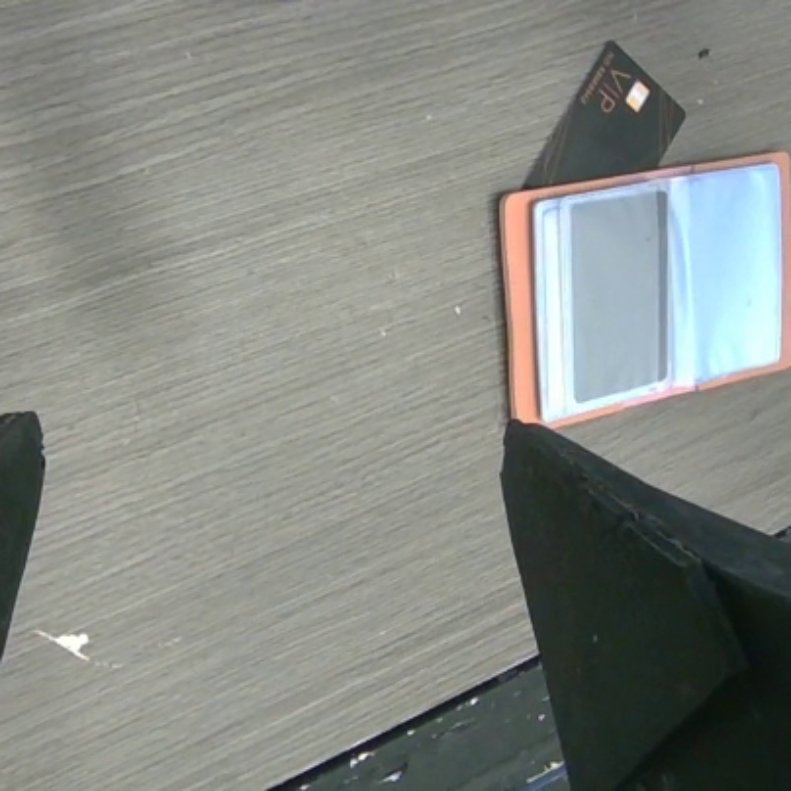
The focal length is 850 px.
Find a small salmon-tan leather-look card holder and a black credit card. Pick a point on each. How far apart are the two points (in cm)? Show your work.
Small salmon-tan leather-look card holder: pixel (654, 257), depth ≈ 36.7 cm
Black credit card: pixel (621, 120), depth ≈ 36.1 cm
Gap in the image plane ≈ 6.1 cm
Depth gap = 36.7 - 36.1 = 0.6 cm
Straight-line distance = sqrt(gap in the image plane^2 + depth gap^2) = sqrt(6.1^2 + 0.6^2) = 6.1 cm
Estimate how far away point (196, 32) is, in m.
0.295
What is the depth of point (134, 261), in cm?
30.0
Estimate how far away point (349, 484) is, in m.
0.344
